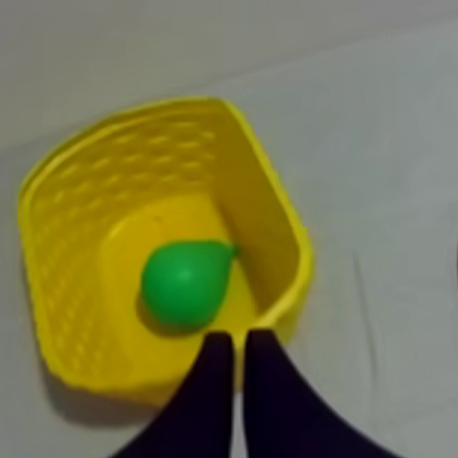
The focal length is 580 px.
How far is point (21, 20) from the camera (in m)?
0.531
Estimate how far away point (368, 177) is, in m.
0.539
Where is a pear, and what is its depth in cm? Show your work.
Pixel: (186, 279)
Edges: (188, 240), (188, 331)
Apparent size = 331 - 240 = 91 px
True size ≈ 7.3 cm
Depth = focal length · true size / apparent size = 580 · 7.3 / 91 = 46.5 cm
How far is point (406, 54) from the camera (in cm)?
62.6
